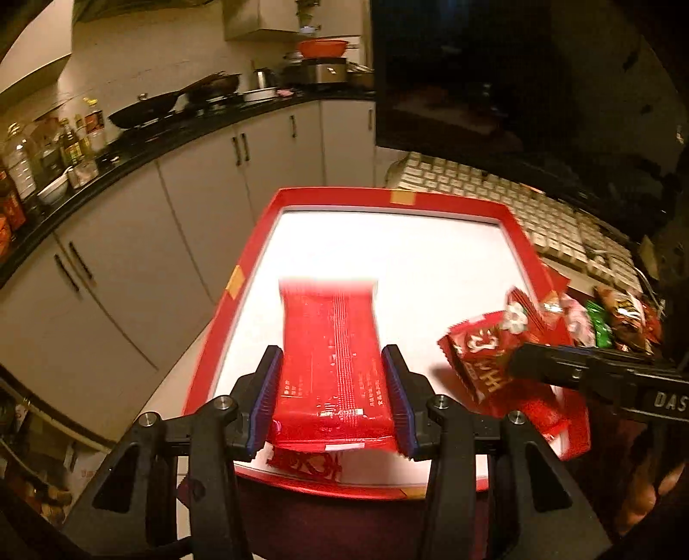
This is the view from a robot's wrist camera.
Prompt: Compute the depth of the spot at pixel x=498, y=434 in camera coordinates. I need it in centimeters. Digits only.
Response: 6.1

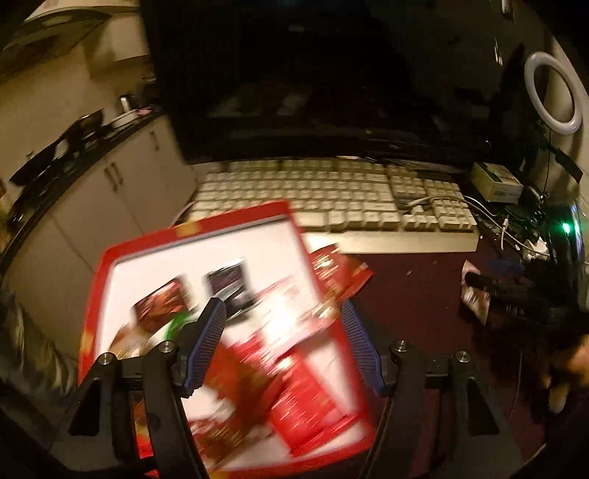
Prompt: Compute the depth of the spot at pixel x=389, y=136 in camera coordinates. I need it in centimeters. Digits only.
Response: 30.3

